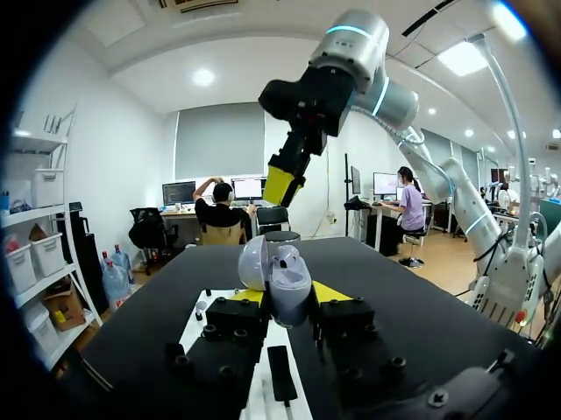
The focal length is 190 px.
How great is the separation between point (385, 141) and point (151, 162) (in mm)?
4075

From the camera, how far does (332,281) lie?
39.0 cm

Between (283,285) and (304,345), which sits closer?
(283,285)

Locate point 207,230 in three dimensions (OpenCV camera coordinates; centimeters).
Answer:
(-74.7, 15.6, 156.9)

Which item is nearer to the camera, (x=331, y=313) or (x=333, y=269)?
(x=331, y=313)

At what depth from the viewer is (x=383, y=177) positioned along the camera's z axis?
2615mm

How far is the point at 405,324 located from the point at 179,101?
10.950 feet

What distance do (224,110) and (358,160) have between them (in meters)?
2.426

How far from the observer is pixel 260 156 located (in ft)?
9.038

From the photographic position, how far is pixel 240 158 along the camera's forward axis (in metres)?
2.710

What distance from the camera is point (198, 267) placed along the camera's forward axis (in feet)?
1.544

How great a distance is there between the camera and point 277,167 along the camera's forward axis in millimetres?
180

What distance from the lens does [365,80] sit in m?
0.181

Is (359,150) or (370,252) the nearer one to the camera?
(370,252)

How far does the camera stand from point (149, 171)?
2199 mm

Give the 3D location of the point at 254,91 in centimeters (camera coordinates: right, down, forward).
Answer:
(-51.4, -183.0, 229.0)

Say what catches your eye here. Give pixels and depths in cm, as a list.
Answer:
- lid [252, 261]: 9.9 cm
- earbud case [285, 274]: 10.4 cm

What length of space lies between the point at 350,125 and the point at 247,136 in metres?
1.768
